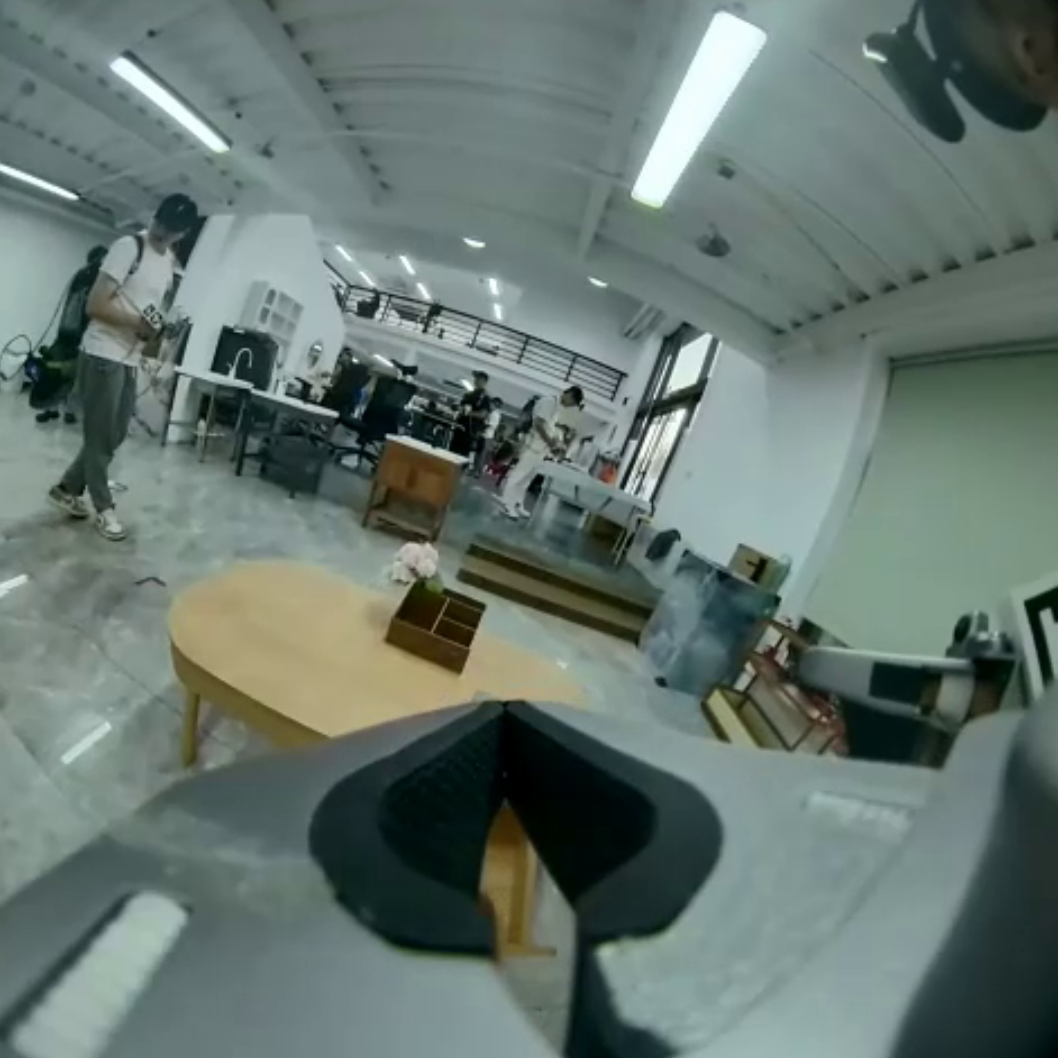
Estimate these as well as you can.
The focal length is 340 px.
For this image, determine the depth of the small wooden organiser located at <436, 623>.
29.7 inches
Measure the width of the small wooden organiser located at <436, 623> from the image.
7.7 inches
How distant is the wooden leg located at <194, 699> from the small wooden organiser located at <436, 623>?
23.3 inches
